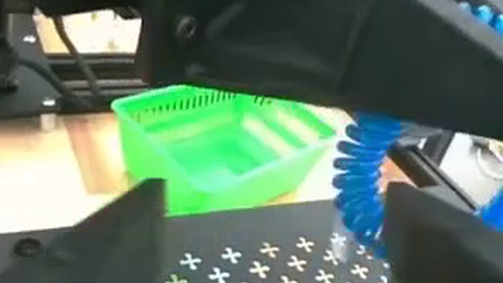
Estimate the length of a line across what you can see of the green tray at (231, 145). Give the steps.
Real size ≈ 17.2 cm
Edge pixels: (125, 157), (334, 132)
Size in the image = √((334 - 125)² + (157 - 132)²) = 210 px
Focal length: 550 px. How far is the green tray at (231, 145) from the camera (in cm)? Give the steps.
Distance from the camera = focal length × real size / size in the image = 550 × 17.2 / 210 = 45.0 cm
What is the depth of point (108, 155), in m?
0.451
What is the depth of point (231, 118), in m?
0.515
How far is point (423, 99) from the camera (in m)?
0.100
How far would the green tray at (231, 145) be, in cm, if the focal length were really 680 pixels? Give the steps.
Distance from the camera = focal length × real size / size in the image = 680 × 17.2 / 210 = 55.7 cm
